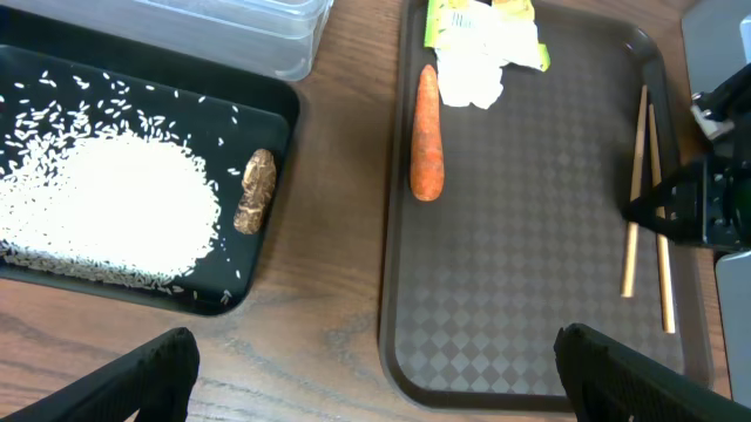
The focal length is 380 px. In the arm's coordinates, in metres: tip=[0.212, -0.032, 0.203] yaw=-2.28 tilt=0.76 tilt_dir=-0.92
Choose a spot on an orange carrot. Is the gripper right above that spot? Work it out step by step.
Orange carrot: at (426, 171)
Going straight down, the gripper lands at: (321, 329)
Error right in the picture ≈ 0.078 m
Error up in the picture ≈ 0.127 m
Picture right, in the arm's axes = (cos(yaw), sin(yaw)) = (cos(-2.28), sin(-2.28)) = (-0.651, -0.759)
Picture up, in the arm's axes = (-sin(yaw), cos(yaw)) = (0.759, -0.651)
Move = error right × picture right + error up × picture up = 0.078 × (-0.651, -0.759) + 0.127 × (0.759, -0.651) = (0.046, -0.142) m
Goal = tip + move = (0.212, -0.032) + (0.046, -0.142) = (0.258, -0.174) m
Distance to move = √(0.046² + (-0.142)²) = 0.149 m
Lined up (within 0.02 m)? 0.149 ≥ 0.02, so no
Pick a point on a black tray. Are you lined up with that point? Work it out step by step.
Black tray: at (505, 259)
Going straight down, the gripper lands at: (321, 329)
Error right in the picture ≈ 0.159 m
Error up in the picture ≈ 0.061 m
Picture right, in the arm's axes = (cos(yaw), sin(yaw)) = (cos(-2.28), sin(-2.28)) = (-0.651, -0.759)
Picture up, in the arm's axes = (-sin(yaw), cos(yaw)) = (0.759, -0.651)
Move = error right × picture right + error up × picture up = 0.159 × (-0.651, -0.759) + 0.061 × (0.759, -0.651) = (-0.057, -0.160) m
Goal = tip + move = (0.212, -0.032) + (-0.057, -0.160) = (0.155, -0.192) m
Distance to move = √((-0.057)² + (-0.160)²) = 0.170 m
Lined up (within 0.02 m)? 0.170 ≥ 0.02, so no
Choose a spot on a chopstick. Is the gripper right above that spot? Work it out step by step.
Chopstick: at (665, 280)
Going straight down, the gripper lands at: (321, 329)
Error right in the picture ≈ 0.324 m
Error up in the picture ≈ 0.046 m
Picture right, in the arm's axes = (cos(yaw), sin(yaw)) = (cos(-2.28), sin(-2.28)) = (-0.651, -0.759)
Picture up, in the arm's axes = (-sin(yaw), cos(yaw)) = (0.759, -0.651)
Move = error right × picture right + error up × picture up = 0.324 × (-0.651, -0.759) + 0.046 × (0.759, -0.651) = (-0.176, -0.276) m
Goal = tip + move = (0.212, -0.032) + (-0.176, -0.276) = (0.036, -0.308) m
Distance to move = √((-0.176)² + (-0.276)²) = 0.327 m
Lined up (within 0.02 m)? 0.327 ≥ 0.02, so no
